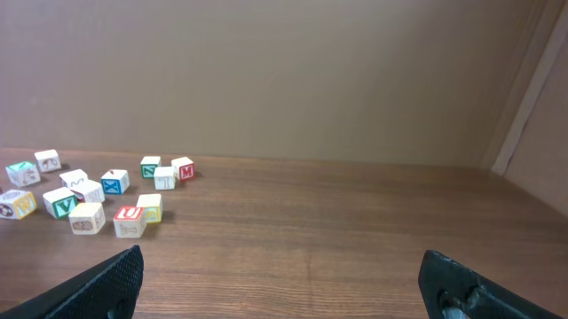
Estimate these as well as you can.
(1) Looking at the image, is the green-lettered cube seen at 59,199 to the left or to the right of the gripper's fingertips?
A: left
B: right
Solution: A: left
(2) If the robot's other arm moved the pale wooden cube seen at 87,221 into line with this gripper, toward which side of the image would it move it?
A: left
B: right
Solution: B: right
